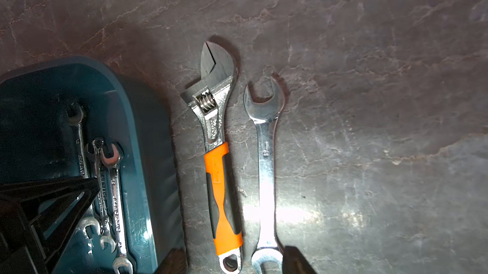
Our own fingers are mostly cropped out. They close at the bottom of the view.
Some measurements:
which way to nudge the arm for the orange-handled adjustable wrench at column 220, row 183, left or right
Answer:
left
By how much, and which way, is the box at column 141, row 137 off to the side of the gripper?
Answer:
left by 6.7 centimetres
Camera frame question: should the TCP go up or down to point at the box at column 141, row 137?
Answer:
up
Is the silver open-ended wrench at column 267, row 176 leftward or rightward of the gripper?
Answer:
right
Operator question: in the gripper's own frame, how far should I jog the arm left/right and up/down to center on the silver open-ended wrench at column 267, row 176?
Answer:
right by 3.1 centimetres; down by 2.5 centimetres
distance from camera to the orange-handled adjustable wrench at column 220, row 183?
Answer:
19.4 centimetres
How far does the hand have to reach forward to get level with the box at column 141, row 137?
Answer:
7.8 centimetres
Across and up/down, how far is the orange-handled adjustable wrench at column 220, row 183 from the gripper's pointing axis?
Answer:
left by 1.1 centimetres; down by 3.2 centimetres
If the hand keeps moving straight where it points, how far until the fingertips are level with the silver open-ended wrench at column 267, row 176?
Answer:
9.5 centimetres
